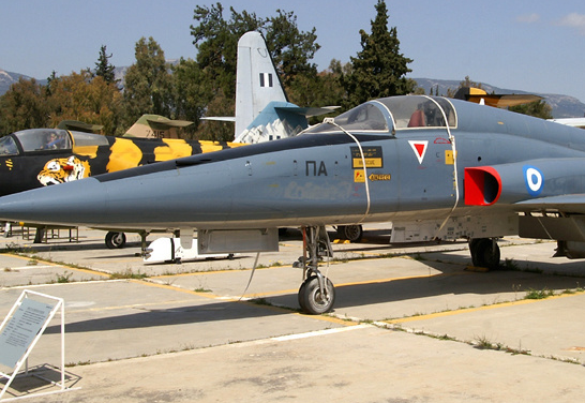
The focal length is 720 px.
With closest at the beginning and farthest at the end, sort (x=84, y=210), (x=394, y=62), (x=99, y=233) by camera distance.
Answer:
1. (x=84, y=210)
2. (x=99, y=233)
3. (x=394, y=62)

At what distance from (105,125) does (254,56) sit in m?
35.2

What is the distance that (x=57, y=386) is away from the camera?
609cm

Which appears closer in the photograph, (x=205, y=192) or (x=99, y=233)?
(x=205, y=192)

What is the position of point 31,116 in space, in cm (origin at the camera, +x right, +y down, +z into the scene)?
(-1979, -660, 5854)

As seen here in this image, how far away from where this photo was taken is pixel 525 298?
9656 mm

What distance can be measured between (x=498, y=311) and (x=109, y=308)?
4930 mm

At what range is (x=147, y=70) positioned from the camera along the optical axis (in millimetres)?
78759

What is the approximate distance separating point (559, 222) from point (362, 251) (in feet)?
20.6

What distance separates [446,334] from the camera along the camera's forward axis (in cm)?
751

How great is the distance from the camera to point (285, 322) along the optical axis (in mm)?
8412

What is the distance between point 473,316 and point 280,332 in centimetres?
234

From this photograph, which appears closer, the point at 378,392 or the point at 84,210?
the point at 378,392

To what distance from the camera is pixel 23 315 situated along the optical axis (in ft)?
20.4

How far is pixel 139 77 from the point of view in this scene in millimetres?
75539

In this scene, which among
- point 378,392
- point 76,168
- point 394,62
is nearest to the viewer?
point 378,392

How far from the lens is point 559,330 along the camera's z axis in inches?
298

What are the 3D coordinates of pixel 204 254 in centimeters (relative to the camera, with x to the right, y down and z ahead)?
(-94, 57, 805)

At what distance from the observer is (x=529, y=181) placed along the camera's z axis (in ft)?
30.2

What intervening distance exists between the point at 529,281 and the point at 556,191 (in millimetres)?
2238

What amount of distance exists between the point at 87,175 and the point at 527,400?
497 inches

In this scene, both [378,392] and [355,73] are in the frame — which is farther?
[355,73]

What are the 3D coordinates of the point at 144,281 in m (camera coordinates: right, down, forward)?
(-2.35, 1.27, 12.12)
